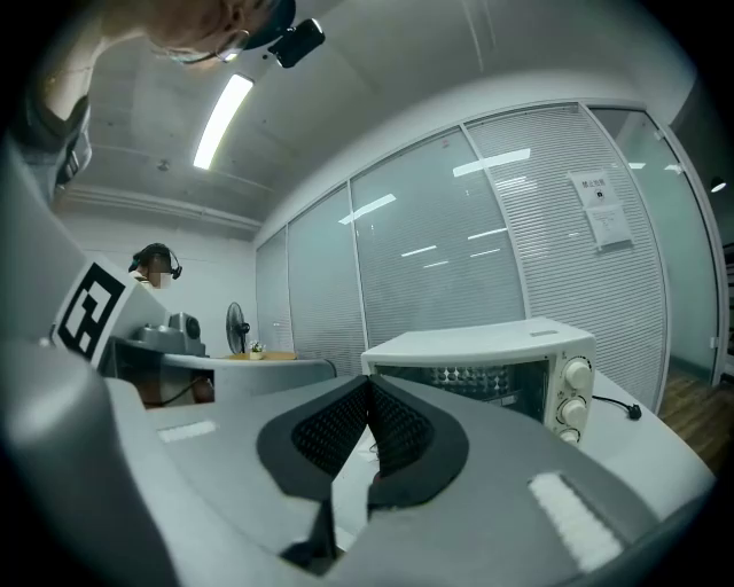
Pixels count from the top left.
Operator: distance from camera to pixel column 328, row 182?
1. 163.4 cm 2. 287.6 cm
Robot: 1.
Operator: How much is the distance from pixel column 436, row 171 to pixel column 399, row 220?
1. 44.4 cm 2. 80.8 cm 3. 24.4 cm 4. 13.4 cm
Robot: 1.
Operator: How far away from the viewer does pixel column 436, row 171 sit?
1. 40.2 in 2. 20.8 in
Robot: 1.
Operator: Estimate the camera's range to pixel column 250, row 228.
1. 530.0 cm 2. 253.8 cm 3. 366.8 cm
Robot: 2.
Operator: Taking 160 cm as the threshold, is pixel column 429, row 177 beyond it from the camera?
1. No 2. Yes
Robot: 1.
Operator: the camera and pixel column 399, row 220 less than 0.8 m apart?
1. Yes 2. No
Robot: 2.
